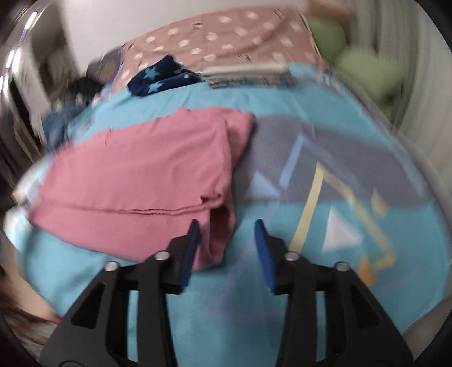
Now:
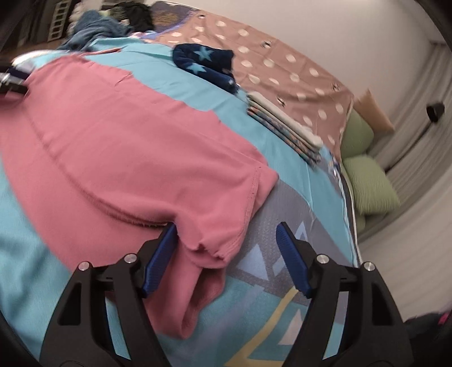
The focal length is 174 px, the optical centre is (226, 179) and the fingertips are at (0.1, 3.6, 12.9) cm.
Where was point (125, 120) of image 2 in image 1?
[122, 157]
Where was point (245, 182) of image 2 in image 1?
[217, 134]
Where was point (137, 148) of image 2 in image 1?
[138, 166]
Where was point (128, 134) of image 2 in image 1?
[129, 163]
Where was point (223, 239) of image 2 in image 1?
[214, 181]
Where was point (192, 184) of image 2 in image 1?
[179, 161]
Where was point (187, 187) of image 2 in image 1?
[176, 165]
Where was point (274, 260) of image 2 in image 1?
[278, 176]
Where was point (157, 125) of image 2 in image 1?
[144, 144]
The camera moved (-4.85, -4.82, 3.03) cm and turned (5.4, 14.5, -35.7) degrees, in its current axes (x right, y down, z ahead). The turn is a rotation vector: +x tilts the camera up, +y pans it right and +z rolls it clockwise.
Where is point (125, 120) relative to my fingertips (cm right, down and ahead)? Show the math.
In image 1: (122, 157)
Lens distortion: too large to triangulate
Depth ≈ 16.4 cm
Right of the camera ≈ -11.4 cm
Down from the camera ≈ -6.6 cm
Offset = (right, down, depth) − fingertips = (-11.4, -6.6, 16.4) − (0.1, 3.6, 12.9) = (-11.5, -10.2, 3.5) cm
Between the fingers? no
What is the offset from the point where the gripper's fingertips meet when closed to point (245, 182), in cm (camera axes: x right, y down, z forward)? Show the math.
In image 1: (217, 134)
Lens distortion: small
Corrected for the turn = (217, 134) rotated by (-5.4, -14.5, 35.7) degrees = (199, 139)
Shift in x = 199 − 245 = -46 px
Pixels from centre = 199 − 226 = -27 px
Depth = (focal length × move right − pixels from centre × move ahead) / shift = (174 × (-4.85) − (-27) × 3.03) / (-46) = (-843.9 − (-81.81)) / (-46) = -762.09 / (-46) = 16.6 cm
Right of the camera = (x − centre x) × depth / focal length = (245 − 226) × 16.6 / 174 = 1.8 cm
Down from the camera = (y − centre y) × depth / focal length = (182 − 179) × 16.6 / 174 = 0.3 cm
Offset = (right, down, depth) − fingertips = (1.8, 0.3, 16.6) − (0.1, 3.6, 12.9) = (1.7, -3.3, 3.7) cm
Between the fingers? no
